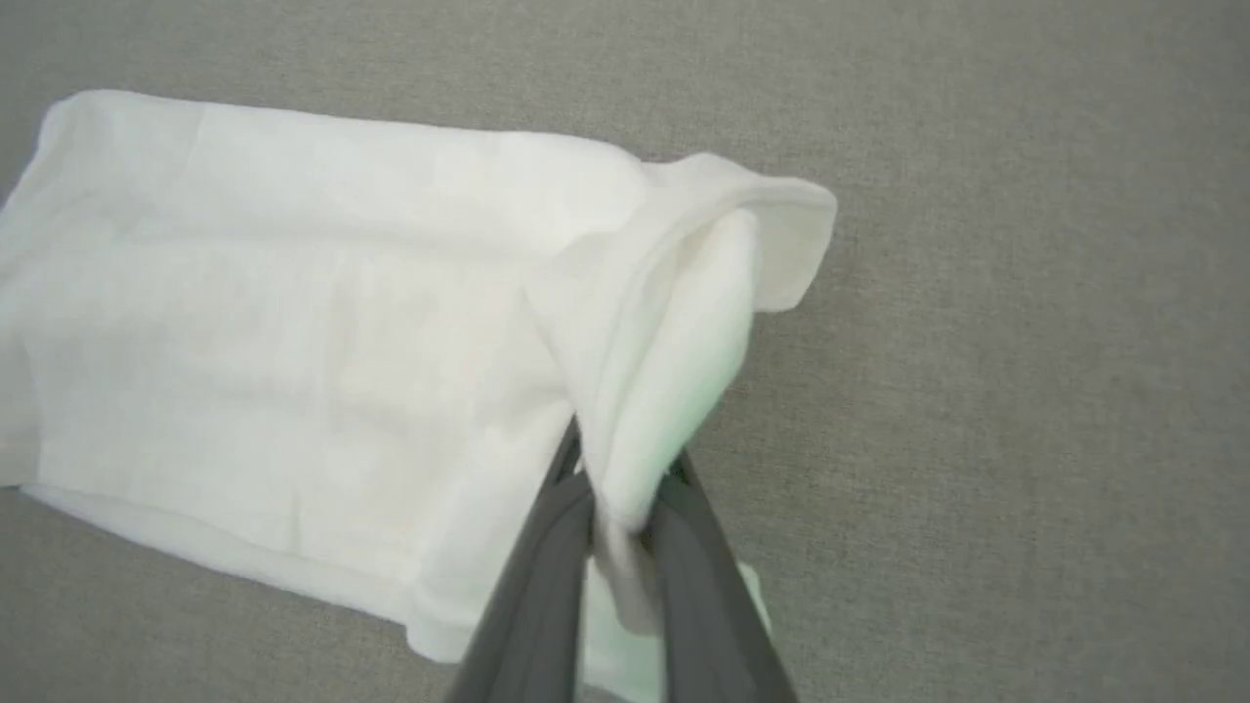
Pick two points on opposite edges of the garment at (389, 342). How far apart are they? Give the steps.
Physical span ≈ 19.1 cm
Endpoints: (335, 603), (435, 127)
Apparent span = √((435 − 335)² + (603 − 127)²) = 486 px
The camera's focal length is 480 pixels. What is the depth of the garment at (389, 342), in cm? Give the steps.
Distance from the camera = focal length × physical span ÷ apparent span = 480 × 19.1 ÷ 486 = 18.9 cm
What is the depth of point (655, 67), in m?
0.22
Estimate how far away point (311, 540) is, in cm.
17.1
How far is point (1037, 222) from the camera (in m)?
0.19
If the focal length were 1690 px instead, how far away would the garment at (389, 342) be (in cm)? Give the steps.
Distance from the camera = focal length × physical span ÷ apparent span = 1690 × 19.1 ÷ 486 = 66.4 cm
